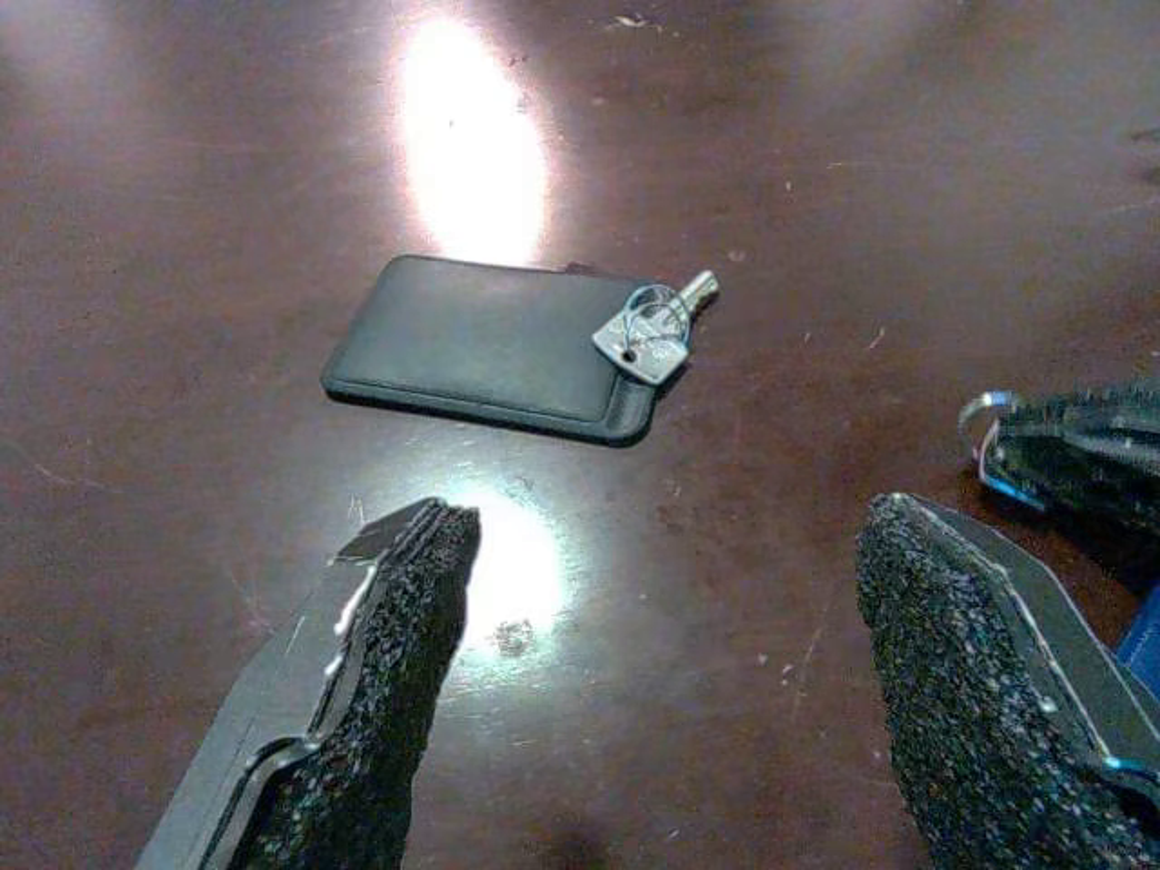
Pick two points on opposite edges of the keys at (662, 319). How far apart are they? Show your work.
Actual span ≈ 2.6 cm
Endpoints: (633, 292), (690, 345)
Span in the image = √((690 − 633)² + (345 − 292)²) = 78 px
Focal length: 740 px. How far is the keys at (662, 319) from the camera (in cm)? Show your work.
Depth = focal length × actual span / span in the image = 740 × 2.6 / 78 = 24.7 cm
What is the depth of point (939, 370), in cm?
22.3
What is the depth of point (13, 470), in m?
0.22
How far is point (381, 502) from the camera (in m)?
0.21
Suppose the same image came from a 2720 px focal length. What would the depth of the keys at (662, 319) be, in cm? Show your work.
Depth = focal length × actual span / span in the image = 2720 × 2.6 / 78 = 90.7 cm
